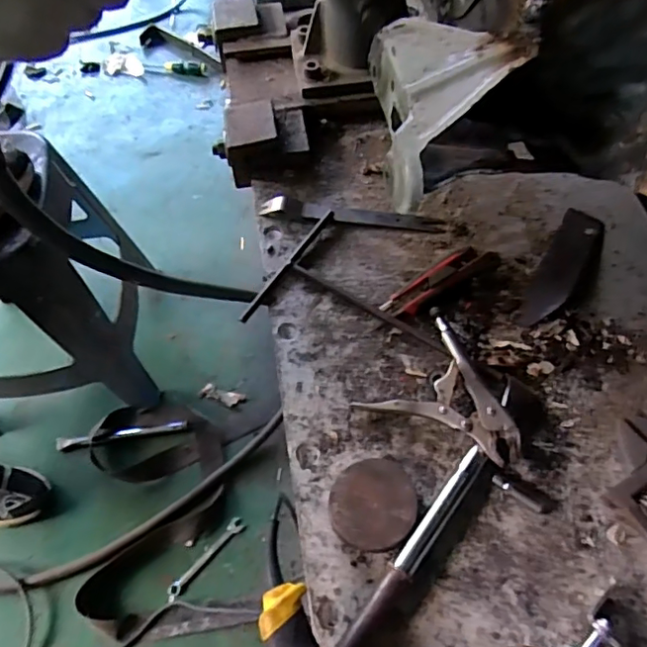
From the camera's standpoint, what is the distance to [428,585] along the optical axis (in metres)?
0.52

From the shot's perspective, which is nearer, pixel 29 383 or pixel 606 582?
pixel 606 582

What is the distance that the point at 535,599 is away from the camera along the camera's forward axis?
0.51 m

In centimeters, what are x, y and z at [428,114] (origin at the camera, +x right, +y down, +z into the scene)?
(4.8, -9.5, 25.8)

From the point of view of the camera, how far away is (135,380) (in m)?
1.14

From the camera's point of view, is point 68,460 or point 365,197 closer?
point 365,197

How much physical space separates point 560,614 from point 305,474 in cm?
26.2

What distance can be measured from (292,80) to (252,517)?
0.77 metres

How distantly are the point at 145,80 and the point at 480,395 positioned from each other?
5.311 ft

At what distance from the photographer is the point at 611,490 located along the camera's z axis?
544 mm

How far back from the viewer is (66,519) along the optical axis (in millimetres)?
1101

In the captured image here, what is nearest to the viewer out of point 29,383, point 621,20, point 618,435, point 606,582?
point 621,20

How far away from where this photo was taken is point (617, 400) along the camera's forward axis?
603 millimetres

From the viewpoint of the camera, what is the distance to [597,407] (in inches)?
23.60

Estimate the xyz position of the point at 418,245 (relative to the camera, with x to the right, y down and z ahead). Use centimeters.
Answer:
(12.1, -9.8, 71.6)

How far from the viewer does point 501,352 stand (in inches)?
24.78

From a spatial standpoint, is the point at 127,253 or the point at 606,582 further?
the point at 127,253

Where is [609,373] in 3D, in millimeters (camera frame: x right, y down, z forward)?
(315, 55, 621)

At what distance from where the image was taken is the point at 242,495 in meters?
1.08

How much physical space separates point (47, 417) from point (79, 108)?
995mm

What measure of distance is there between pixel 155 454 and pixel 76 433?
0.19 m

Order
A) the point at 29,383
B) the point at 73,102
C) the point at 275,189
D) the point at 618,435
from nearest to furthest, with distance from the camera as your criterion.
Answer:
the point at 618,435, the point at 275,189, the point at 29,383, the point at 73,102

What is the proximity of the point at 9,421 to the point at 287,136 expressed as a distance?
874 mm
